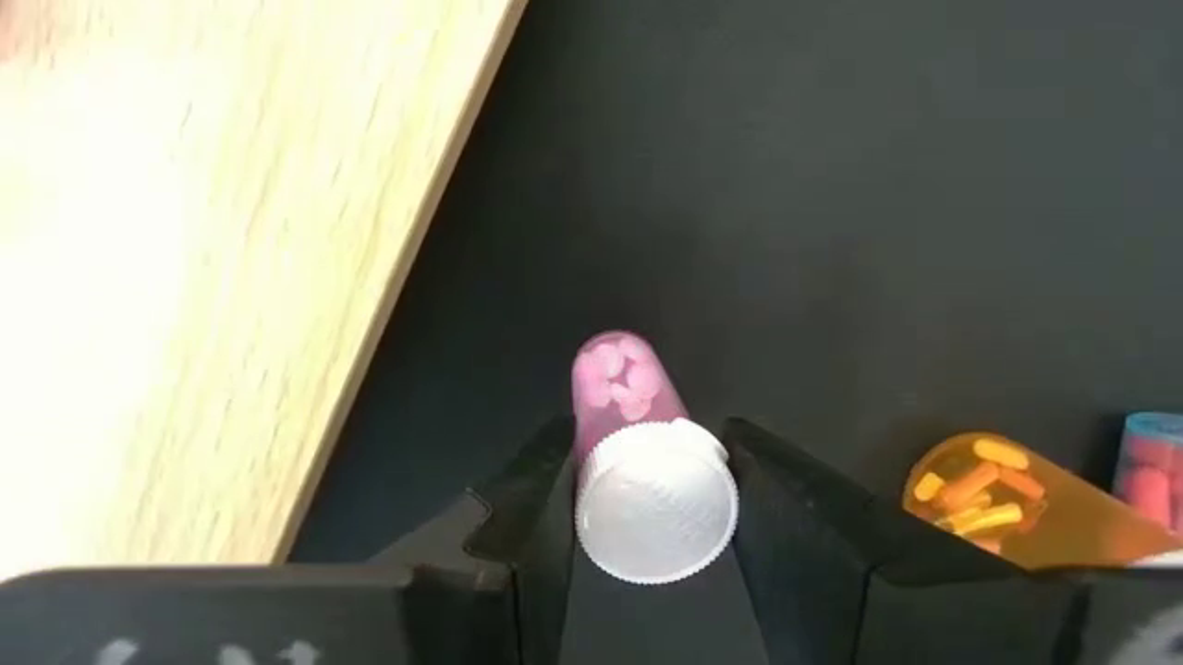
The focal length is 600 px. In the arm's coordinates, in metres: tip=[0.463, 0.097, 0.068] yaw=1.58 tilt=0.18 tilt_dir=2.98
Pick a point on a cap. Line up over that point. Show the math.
Cap: at (658, 497)
Where the gripper would land: (652, 442)
Offset right in the image: about -0.002 m
Offset up in the image: about -0.001 m
Image right, in the arm's axes = (cos(yaw), sin(yaw)) = (cos(1.58), sin(1.58)) = (-0.009, 1.000)
Image up, in the arm's axes = (-sin(yaw), cos(yaw)) = (-1.000, -0.009)
Move = offset right * image right + offset up * image up = -0.002 * (-0.009, 1.000) + (-0.001) * (-1.000, -0.009) = (0.001, -0.002) m
Goal = tip + move = (0.463, 0.097) + (0.001, -0.002) = (0.464, 0.095) m
Distance to move = sqrt(0.001^2 + (-0.002)^2) = 0.002 m
Lined up already (within 0.02 m)? 0.002 < 0.02, so yes
